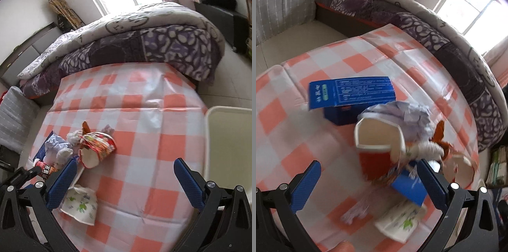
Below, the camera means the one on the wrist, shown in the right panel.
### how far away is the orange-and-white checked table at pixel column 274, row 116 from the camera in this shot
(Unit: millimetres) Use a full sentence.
The estimated depth of the orange-and-white checked table at pixel column 274, row 116 from the camera is 150 millimetres.

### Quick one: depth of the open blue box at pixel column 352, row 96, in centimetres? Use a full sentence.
The depth of the open blue box at pixel column 352, row 96 is 17.8 centimetres.

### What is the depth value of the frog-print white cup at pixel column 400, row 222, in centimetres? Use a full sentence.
The estimated depth of the frog-print white cup at pixel column 400, row 222 from the camera is 14.4 centimetres.

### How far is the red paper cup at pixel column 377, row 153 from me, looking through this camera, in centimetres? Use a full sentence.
From where the picture was taken, the red paper cup at pixel column 377, row 153 is about 11.4 centimetres away.

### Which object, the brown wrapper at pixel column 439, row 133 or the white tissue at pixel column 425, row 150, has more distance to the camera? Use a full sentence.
Measured from the camera, the farther of the brown wrapper at pixel column 439, row 133 and the white tissue at pixel column 425, row 150 is the brown wrapper.

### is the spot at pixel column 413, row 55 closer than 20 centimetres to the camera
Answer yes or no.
No.

